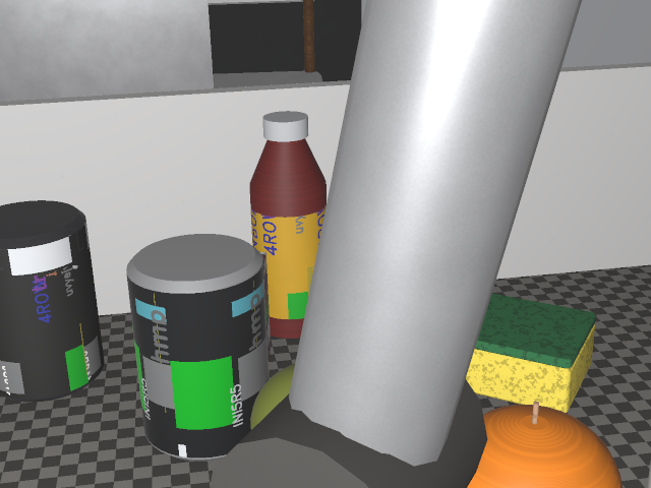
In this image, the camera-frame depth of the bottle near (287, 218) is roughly 60.2 centimeters.
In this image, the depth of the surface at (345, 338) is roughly 26.4 centimeters.
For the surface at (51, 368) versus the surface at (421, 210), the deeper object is the surface at (51, 368).
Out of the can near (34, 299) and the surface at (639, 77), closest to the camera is the can near (34, 299).
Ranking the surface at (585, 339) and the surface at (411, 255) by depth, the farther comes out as the surface at (585, 339).
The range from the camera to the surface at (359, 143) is 24.4 centimeters.
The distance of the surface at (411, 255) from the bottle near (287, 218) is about 36.0 centimeters.
